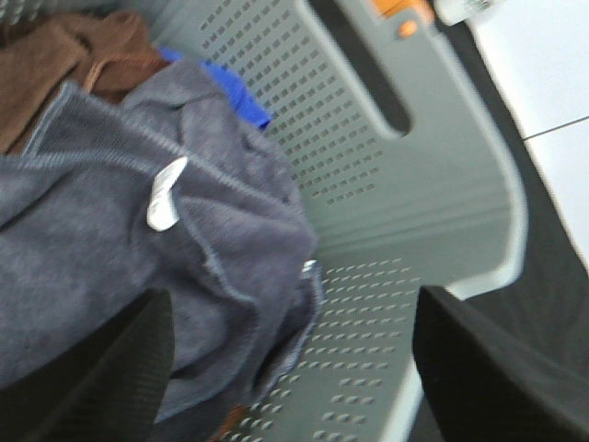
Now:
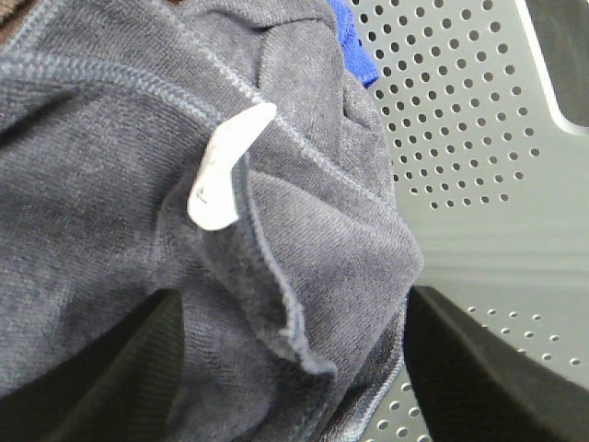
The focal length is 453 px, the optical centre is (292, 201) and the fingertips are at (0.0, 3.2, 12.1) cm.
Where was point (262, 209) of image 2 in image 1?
[198, 220]
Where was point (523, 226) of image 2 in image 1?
[385, 203]
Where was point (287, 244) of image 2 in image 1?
[218, 239]
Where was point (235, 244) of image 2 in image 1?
[177, 234]
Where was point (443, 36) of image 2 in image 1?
[304, 87]
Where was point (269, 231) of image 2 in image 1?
[205, 232]
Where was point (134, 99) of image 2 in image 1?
[105, 167]
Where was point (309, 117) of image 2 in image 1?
[221, 156]
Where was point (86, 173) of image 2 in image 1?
[84, 214]
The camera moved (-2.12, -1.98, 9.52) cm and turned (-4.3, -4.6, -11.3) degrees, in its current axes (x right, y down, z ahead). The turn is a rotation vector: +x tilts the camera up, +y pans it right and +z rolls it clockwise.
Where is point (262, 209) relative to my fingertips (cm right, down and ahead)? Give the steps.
Same point in image 1: (198, 220)
Lens distortion: small
Without the rotation = (198, 220) rotated by (4.3, 4.6, 11.3) degrees = (237, 171)
Disparity in y = 171 - 209 = -38 px
Pixels from centre = 171 - 201 = -30 px
Depth = (focal length * move down - pixels from centre * move ahead) / disparity = (453 * (-1.98) - (-30) * 9.52) / (-38) = (-896.94 - (-285.6)) / (-38) = -611.34 / (-38) = 16.1 cm
Right of the camera = (x - centre x) * depth / focal length = (262 - 292) * 16.1 / 453 = -1.1 cm
Down from the camera = (y - centre y) * depth / focal length = (209 - 201) * 16.1 / 453 = 0.3 cm
From the fingertips = (right, down, depth) - fingertips = (-1.1, 0.3, 16.1) - (0.0, 3.2, 12.1) = (-1.1, -2.9, 4.0) cm
Would closing now pinch that exact spot? no
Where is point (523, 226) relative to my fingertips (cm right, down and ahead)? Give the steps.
Same point in image 1: (385, 203)
Lens distortion: small
Without the rotation = (385, 203) rotated by (4.3, 4.6, 11.3) degrees = (425, 191)
Disparity in x = 425 - 523 = -98 px
Pixels from centre = 425 - 292 = 133 px
Depth = (focal length * move right - pixels from centre * move ahead) / disparity = (453 * (-2.12) - 133 * 9.52) / (-98) = (-960.36 - 1266.16) / (-98) = -2226.52 / (-98) = 22.7 cm
Right of the camera = (x - centre x) * depth / focal length = (523 - 292) * 22.7 / 453 = 11.6 cm
Down from the camera = (y - centre y) * depth / focal length = (226 - 201) * 22.7 / 453 = 1.3 cm
From the fingertips = (right, down, depth) - fingertips = (11.6, 1.3, 22.7) - (0.0, 3.2, 12.1) = (11.6, -1.9, 10.6) cm
Would closing now pinch that exact spot? no
